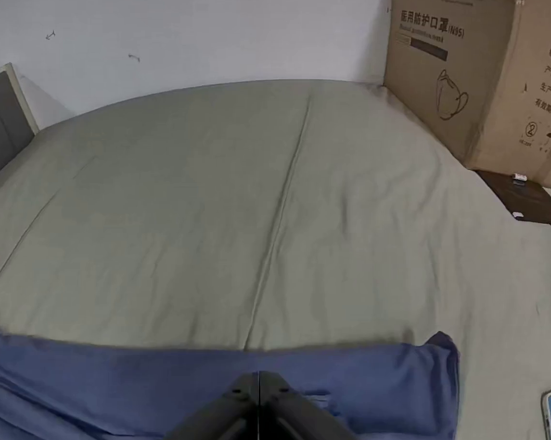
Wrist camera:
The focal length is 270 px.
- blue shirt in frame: yes
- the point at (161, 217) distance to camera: 390 millimetres
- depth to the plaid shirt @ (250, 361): no plaid shirt visible
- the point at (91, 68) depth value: 821 millimetres
